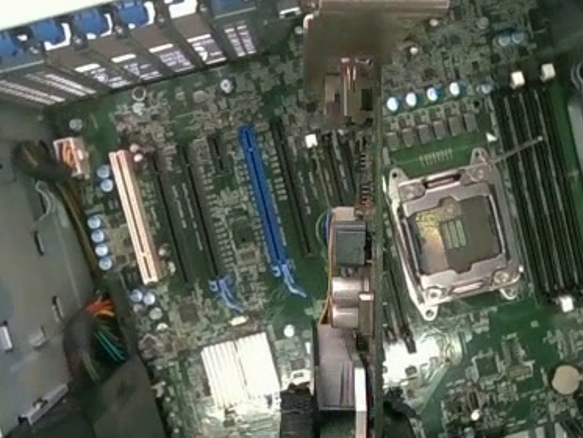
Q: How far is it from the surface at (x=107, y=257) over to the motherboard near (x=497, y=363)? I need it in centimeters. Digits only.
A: 26.8
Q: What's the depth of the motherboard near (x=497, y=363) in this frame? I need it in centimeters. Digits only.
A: 40.8
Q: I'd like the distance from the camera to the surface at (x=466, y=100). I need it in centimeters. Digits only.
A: 39.6
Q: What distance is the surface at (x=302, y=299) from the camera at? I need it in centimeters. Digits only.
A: 40.6
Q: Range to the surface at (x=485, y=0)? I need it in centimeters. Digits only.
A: 39.2
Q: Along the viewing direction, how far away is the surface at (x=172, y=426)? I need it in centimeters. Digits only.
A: 41.4
